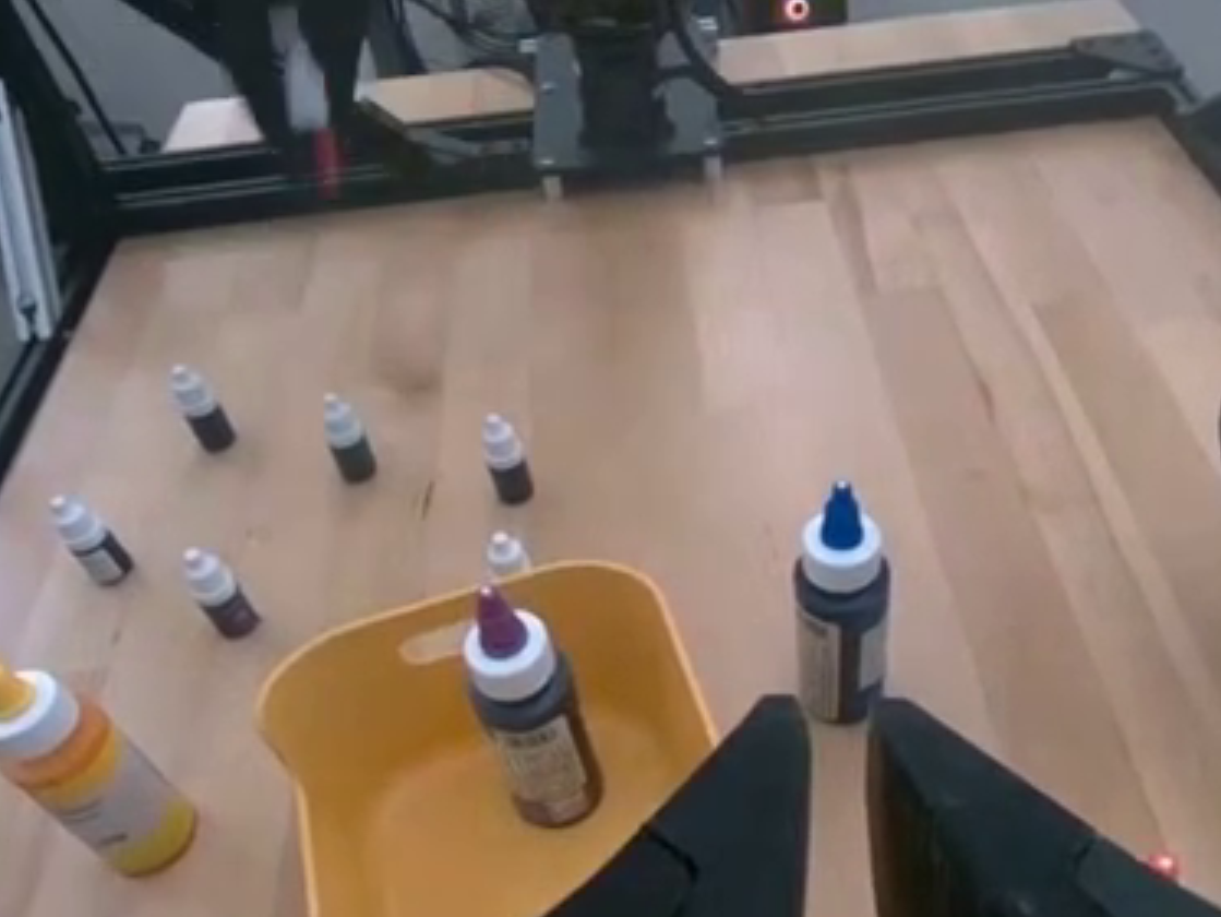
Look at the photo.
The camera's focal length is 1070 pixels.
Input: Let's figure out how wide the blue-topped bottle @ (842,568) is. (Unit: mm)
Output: around 33 mm
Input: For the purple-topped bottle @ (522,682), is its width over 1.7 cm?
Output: yep
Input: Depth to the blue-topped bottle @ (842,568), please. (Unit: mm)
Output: around 365 mm
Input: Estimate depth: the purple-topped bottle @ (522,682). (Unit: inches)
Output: around 13.4 in
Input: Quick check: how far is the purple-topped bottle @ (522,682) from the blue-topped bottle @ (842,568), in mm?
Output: around 114 mm
